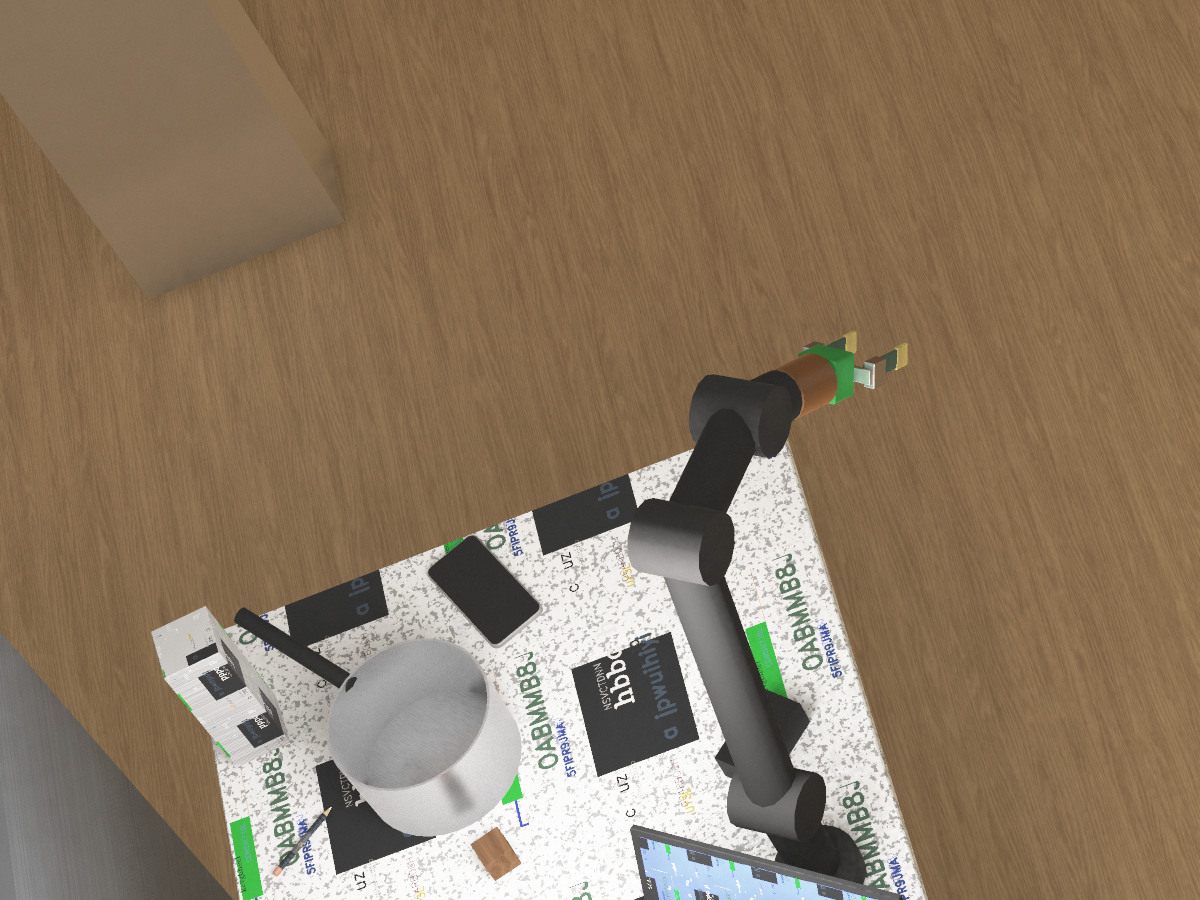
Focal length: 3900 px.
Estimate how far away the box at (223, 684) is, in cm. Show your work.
True size ≈ 9.3 cm
Edges: (190, 710), (250, 663)
Size in the image = sqrt((250 - 190)^2 + (710 - 663)^2) = 76 px
Depth = focal length * true size / size in the image = 3900 * 9.3 / 76 = 477.2 cm
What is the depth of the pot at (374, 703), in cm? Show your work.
True size ≈ 18.3 cm
Edges: (327, 737), (457, 645)
Size in the image = sqrt((457 - 327)^2 + (737 - 645)^2) = 159 px
Depth = focal length * true size / size in the image = 3900 * 18.3 / 159 = 448.9 cm
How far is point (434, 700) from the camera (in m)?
4.58
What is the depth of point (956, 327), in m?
5.43
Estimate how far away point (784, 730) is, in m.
4.35
